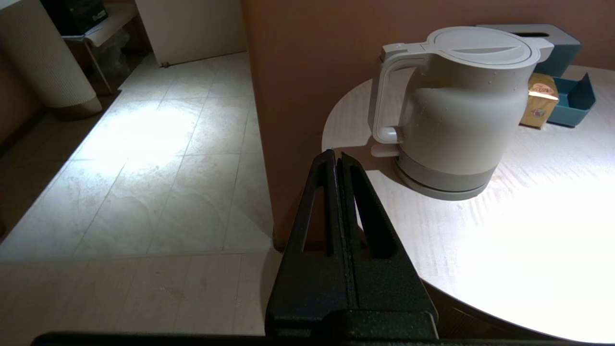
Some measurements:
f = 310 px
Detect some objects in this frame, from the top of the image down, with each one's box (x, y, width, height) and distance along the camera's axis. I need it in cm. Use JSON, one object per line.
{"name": "white door", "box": [135, 0, 111, 65], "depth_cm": 216.2}
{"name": "white cylinder", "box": [0, 0, 101, 115], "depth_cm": 145.8}
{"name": "white side table", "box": [62, 4, 76, 91], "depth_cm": 203.7}
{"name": "teal tissue box", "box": [477, 24, 104, 53], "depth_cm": 57.8}
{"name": "white electric kettle", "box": [369, 27, 185, 173], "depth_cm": 33.3}
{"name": "clear plastic bag", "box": [92, 29, 38, 49], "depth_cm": 206.3}
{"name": "white side table", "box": [322, 66, 293, 277], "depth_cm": 36.5}
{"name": "small wooden box", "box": [520, 73, 39, 55], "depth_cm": 50.2}
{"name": "teal tissue box", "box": [547, 74, 49, 53], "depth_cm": 56.5}

